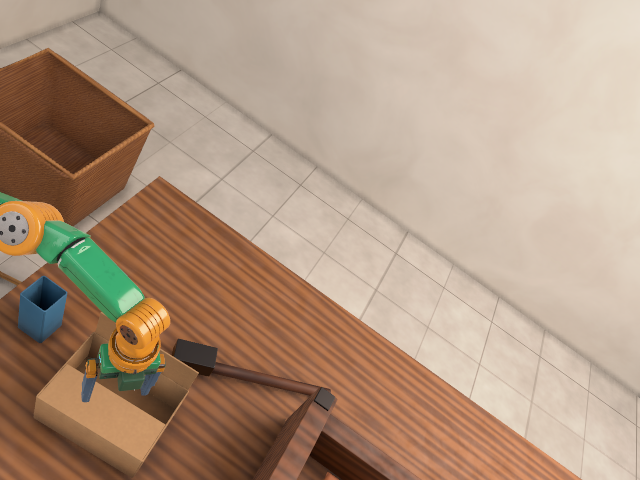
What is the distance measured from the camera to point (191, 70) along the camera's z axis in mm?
2988

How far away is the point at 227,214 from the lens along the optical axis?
8.304 ft

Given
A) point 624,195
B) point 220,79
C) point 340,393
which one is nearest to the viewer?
point 340,393

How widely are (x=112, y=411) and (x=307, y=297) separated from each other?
61.2 centimetres

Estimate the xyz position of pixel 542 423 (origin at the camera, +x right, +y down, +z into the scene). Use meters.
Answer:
(1.025, 0.845, 2.573)

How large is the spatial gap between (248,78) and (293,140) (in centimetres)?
38.9

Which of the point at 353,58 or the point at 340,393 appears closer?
the point at 340,393

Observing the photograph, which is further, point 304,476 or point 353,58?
point 353,58

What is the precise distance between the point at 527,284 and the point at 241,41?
189.2 cm

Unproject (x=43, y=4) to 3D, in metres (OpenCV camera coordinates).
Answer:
(-1.297, -1.105, 2.621)

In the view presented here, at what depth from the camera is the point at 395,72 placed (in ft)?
8.26

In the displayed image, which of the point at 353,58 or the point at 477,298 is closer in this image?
the point at 353,58

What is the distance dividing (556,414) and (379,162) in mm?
1478

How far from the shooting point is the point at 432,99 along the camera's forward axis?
251.6 centimetres

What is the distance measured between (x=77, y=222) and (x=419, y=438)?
152.6cm

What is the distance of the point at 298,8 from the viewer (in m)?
2.54

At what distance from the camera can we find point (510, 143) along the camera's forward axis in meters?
2.48

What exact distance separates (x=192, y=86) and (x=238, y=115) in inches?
11.25

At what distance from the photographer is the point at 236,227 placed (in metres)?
2.51

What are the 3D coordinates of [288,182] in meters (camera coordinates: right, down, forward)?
(-0.160, -0.292, 2.834)

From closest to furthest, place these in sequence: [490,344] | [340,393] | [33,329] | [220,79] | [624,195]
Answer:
[33,329]
[340,393]
[624,195]
[490,344]
[220,79]

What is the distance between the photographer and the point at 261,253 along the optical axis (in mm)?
1521

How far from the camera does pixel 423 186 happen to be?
2.79 m
